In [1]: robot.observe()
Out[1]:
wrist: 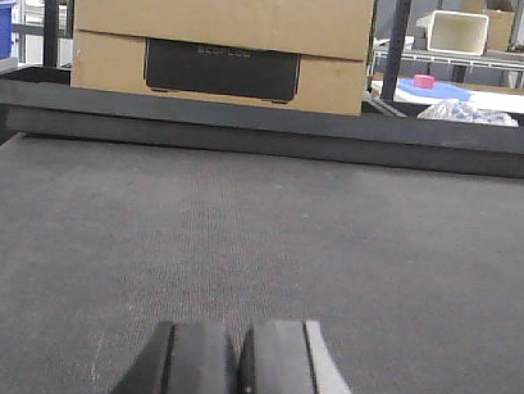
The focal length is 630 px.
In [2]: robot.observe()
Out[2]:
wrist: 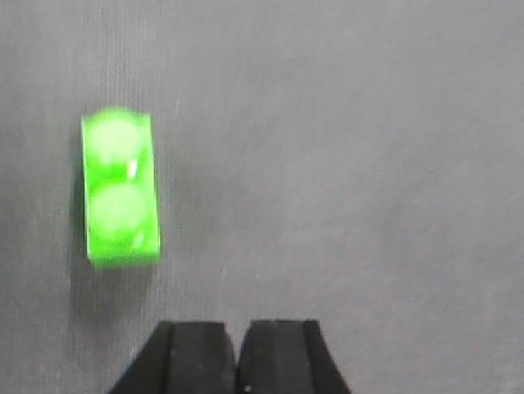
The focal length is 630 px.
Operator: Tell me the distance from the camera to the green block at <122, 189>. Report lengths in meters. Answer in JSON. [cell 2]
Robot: {"value_m": 0.273}
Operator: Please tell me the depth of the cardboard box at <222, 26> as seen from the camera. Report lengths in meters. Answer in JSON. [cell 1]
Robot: {"value_m": 0.960}
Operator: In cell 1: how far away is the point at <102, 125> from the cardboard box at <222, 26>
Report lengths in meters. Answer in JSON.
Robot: {"value_m": 0.239}
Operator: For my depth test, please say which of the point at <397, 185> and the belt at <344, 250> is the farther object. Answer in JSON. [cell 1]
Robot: {"value": "point at <397, 185>"}
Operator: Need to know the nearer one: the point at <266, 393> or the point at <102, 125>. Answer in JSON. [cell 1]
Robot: {"value": "point at <266, 393>"}
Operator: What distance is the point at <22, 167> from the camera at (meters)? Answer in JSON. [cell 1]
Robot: {"value_m": 0.811}
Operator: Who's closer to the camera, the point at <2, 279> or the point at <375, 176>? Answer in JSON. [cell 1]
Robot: {"value": "point at <2, 279>"}
